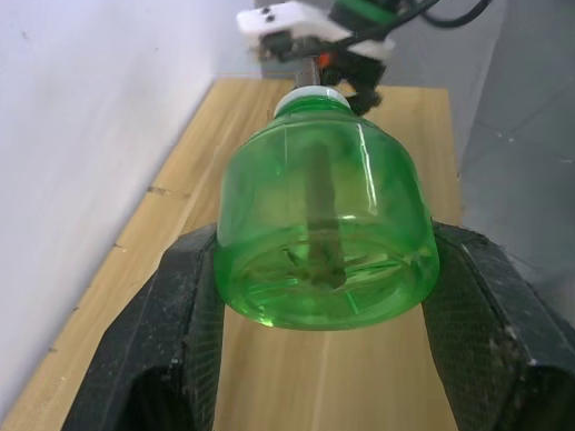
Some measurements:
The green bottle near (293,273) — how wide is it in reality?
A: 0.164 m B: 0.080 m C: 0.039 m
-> C
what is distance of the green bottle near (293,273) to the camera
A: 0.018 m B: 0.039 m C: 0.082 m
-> C
